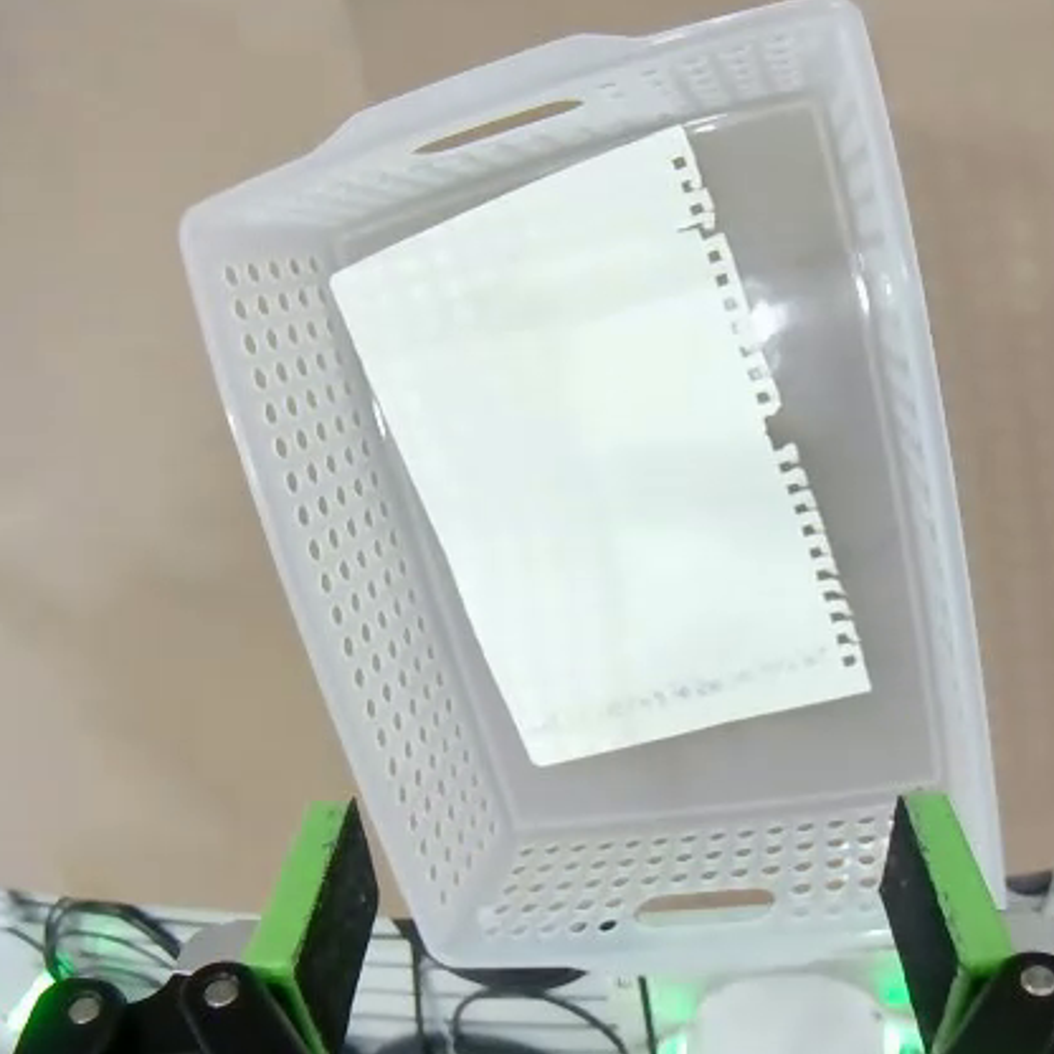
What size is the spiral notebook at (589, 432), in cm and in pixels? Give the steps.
Actual size ≈ 21.2 cm
Edges: (505, 196), (696, 728)
Apparent size = √((696 - 505)² + (728 - 196)²) = 565 px
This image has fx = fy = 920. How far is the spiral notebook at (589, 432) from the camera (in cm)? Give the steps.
Distance = focal length × actual size / apparent size = 920 × 21.2 / 565 = 34.5 cm
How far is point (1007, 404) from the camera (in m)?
0.298
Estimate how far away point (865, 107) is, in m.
0.214
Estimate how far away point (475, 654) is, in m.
0.370
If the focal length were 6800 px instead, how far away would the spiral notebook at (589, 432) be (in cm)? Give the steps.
Distance = focal length × actual size / apparent size = 6800 × 21.2 / 565 = 255.2 cm
